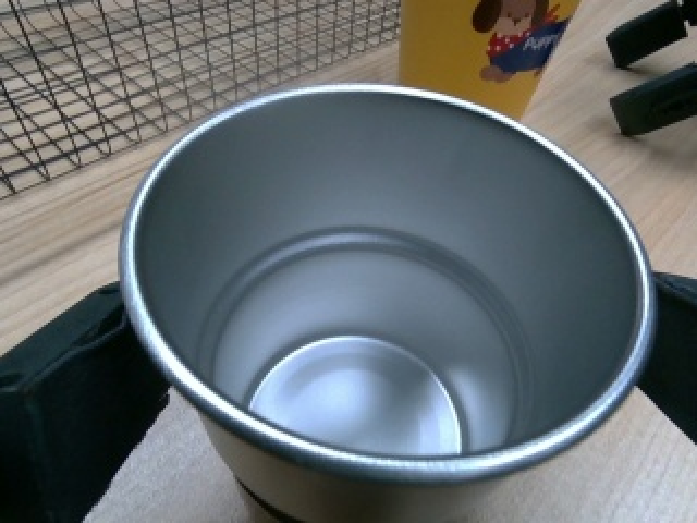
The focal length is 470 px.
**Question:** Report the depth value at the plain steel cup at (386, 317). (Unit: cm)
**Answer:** 13.7

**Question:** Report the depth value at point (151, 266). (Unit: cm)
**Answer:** 6.3

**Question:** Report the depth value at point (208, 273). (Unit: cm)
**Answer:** 8.8

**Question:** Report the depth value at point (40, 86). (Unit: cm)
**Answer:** 23.7

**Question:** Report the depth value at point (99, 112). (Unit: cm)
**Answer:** 22.4

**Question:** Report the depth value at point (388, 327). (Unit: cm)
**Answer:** 13.9

